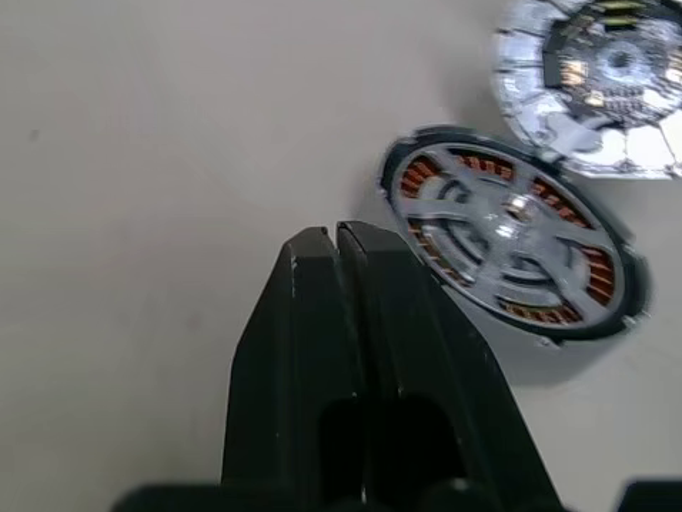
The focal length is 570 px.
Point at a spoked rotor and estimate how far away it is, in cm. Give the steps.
Pixel: (510, 237)
Edge pixels: (404, 139), (616, 332)
Size in pixels = sqrt((616 - 404)^2 + (332 - 139)^2) = 287 px
True size ≈ 8.4 cm
Depth = focal length * true size / size in pixels = 570 * 8.4 / 287 = 16.7 cm
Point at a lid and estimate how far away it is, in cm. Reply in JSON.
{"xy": [614, 63], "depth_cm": 19.6}
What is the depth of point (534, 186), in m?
0.192
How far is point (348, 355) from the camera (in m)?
0.065
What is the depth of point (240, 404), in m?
0.063
